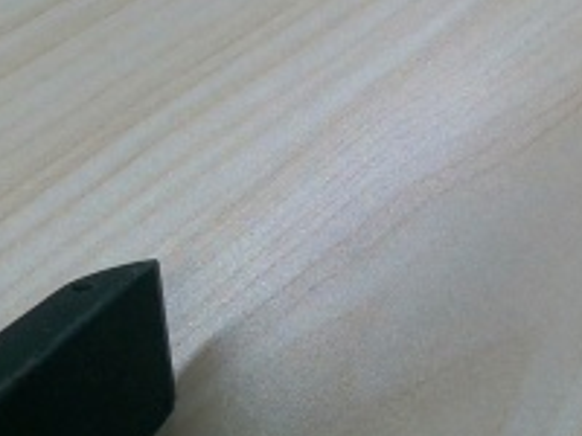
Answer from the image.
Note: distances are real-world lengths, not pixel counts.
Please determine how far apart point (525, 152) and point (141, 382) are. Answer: 7.5 centimeters
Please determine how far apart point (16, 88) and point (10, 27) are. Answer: 1.8 centimeters
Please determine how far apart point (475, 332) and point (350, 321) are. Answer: 2.0 centimeters
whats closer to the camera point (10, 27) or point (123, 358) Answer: point (123, 358)
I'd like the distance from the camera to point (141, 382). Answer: 8.1 centimeters
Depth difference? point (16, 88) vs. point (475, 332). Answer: 4.2 centimeters
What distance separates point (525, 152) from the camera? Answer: 11.1 centimeters
